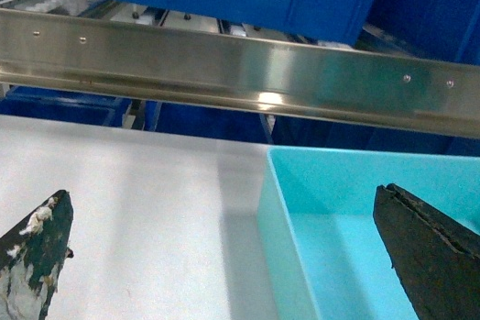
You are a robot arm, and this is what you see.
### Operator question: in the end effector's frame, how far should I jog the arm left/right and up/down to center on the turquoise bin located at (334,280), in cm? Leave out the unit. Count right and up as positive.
(13.6, -26.7)

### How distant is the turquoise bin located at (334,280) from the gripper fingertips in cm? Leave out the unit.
34.3

